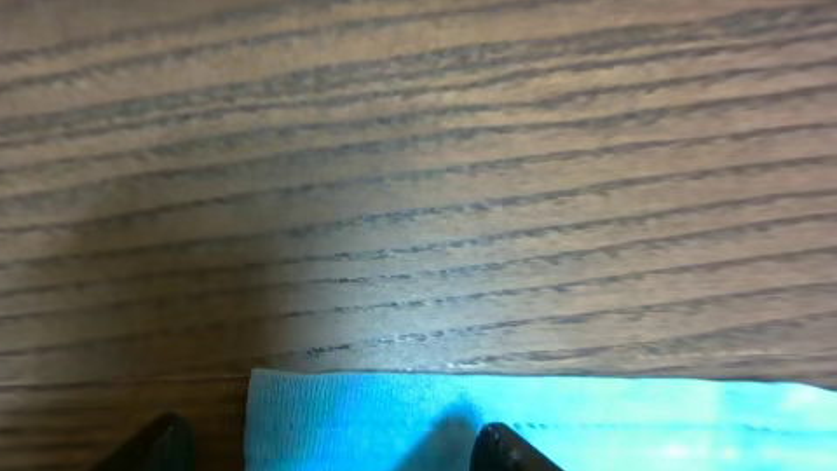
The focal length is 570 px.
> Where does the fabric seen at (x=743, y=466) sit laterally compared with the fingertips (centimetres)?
It's 8.1 cm right.
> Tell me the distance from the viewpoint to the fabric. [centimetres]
Looks like 11.0 cm.
